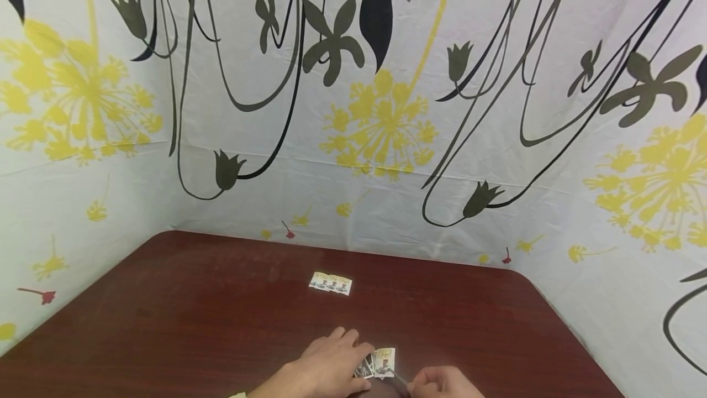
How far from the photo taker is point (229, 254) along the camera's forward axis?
648 mm

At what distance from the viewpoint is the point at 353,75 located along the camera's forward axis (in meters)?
0.493

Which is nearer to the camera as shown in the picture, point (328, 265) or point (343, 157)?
point (343, 157)

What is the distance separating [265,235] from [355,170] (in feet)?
1.048

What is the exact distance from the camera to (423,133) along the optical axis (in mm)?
556

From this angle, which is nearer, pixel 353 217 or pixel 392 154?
pixel 392 154

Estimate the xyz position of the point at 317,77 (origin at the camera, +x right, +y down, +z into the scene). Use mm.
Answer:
(-56, -253, 498)

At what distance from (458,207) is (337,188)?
300 mm

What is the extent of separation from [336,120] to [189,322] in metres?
0.500

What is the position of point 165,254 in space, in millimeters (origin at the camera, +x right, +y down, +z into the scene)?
(-431, 147, 623)

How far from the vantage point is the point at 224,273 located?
59.1 cm

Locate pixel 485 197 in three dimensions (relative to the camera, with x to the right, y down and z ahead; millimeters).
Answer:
(330, -2, 629)

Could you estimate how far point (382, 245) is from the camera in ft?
2.340

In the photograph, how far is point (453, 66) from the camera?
49.3cm

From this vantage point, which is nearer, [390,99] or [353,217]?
[390,99]

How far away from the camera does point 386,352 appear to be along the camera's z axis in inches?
17.82

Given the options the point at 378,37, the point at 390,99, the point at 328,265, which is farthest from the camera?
the point at 328,265

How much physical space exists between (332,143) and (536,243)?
0.597 metres

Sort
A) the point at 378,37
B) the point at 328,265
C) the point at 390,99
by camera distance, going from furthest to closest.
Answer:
the point at 328,265, the point at 390,99, the point at 378,37

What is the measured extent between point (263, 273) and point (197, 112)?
1.345 ft

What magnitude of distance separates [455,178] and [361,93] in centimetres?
29.8

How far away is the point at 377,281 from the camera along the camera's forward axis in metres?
0.633

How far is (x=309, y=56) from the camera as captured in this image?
0.480 meters
